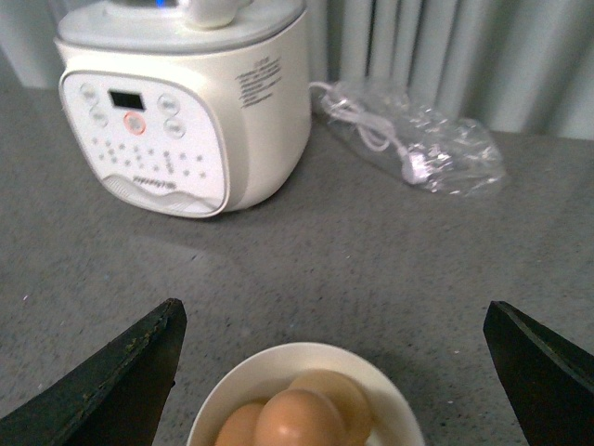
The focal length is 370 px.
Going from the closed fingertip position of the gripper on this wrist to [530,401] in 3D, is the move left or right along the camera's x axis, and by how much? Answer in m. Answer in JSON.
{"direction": "right", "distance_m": 0.045}

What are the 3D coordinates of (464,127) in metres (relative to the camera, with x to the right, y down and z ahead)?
(0.182, -0.109, 0.400)

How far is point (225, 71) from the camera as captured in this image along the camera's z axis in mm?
268

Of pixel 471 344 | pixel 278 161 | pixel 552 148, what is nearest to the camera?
pixel 471 344

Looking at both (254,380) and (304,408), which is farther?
(254,380)

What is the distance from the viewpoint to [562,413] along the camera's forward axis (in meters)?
0.074

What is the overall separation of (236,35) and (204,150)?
8.8cm

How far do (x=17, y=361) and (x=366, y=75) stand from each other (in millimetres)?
488

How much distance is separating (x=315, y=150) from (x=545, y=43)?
0.969 ft

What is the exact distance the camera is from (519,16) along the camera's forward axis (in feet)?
1.417

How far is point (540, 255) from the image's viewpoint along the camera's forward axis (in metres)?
0.335

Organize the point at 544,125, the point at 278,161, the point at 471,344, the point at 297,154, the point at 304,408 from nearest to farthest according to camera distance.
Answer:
1. the point at 304,408
2. the point at 471,344
3. the point at 278,161
4. the point at 297,154
5. the point at 544,125

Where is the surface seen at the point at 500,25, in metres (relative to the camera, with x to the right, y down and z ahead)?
(0.246, -0.245, 0.443)

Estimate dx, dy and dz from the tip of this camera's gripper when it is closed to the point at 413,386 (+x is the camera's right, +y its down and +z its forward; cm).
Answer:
(7.1, 8.5, 14.8)

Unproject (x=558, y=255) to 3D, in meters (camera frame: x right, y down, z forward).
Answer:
(0.238, 0.026, 0.334)

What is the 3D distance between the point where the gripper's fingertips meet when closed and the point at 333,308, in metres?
0.203

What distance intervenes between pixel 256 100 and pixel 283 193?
133 millimetres

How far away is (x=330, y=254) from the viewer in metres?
0.342

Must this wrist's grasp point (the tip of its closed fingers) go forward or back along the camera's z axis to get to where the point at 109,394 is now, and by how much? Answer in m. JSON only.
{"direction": "back", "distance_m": 0.033}

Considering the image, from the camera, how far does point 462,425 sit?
229 mm

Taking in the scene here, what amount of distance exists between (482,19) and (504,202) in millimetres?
217

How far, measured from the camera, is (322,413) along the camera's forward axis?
158 millimetres

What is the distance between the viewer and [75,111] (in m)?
0.309

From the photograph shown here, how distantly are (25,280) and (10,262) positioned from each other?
0.035 m

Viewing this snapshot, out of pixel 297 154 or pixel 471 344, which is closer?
pixel 471 344

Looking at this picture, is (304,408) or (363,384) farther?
(363,384)

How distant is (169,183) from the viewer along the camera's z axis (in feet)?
1.078
